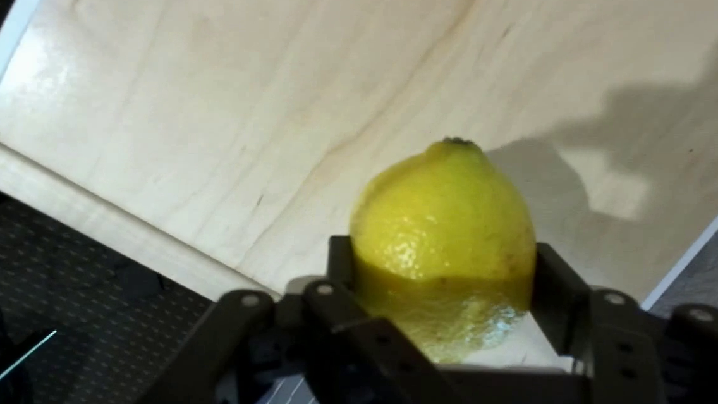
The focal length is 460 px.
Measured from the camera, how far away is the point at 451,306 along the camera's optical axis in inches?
5.48

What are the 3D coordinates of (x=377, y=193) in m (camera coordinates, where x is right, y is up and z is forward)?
(0.006, 0.003, 0.155)

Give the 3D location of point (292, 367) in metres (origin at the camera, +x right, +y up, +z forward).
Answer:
(-0.017, -0.042, 0.118)

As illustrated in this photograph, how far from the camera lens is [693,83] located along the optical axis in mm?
236

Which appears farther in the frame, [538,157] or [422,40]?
[538,157]

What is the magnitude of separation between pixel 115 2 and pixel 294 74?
79 millimetres

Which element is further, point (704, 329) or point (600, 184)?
point (600, 184)

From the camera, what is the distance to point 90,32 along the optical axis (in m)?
0.200

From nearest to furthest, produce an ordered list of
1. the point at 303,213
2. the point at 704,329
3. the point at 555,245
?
1. the point at 704,329
2. the point at 303,213
3. the point at 555,245

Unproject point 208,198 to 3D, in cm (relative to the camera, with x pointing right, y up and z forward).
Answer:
(-7.3, 0.1, 22.5)

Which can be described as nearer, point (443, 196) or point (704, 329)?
point (704, 329)

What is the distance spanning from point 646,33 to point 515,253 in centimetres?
15.7

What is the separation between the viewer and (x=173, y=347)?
0.952m

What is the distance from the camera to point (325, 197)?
0.758 feet

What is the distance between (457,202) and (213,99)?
12.8cm

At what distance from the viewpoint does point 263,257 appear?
0.236 m

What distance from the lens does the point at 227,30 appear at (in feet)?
0.674

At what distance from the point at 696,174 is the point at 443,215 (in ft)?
0.633

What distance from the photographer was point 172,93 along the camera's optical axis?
0.210 m

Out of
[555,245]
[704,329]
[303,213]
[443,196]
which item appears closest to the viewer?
[704,329]

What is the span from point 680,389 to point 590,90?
15.8 cm

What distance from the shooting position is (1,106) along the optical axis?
0.668ft

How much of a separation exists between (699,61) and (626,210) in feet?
0.267
